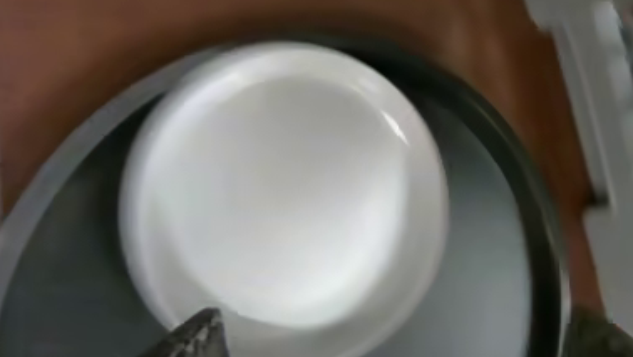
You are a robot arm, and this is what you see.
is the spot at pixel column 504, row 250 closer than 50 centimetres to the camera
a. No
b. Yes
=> b
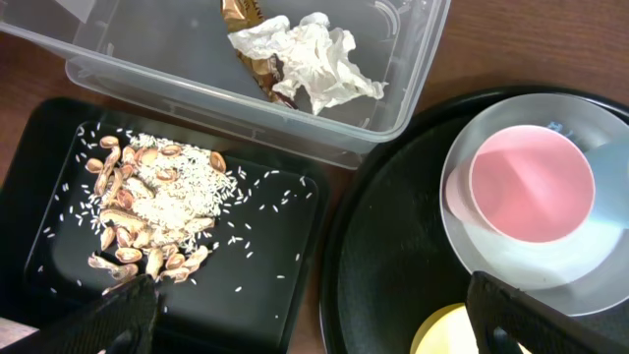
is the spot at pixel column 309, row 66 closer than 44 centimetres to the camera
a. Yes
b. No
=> a
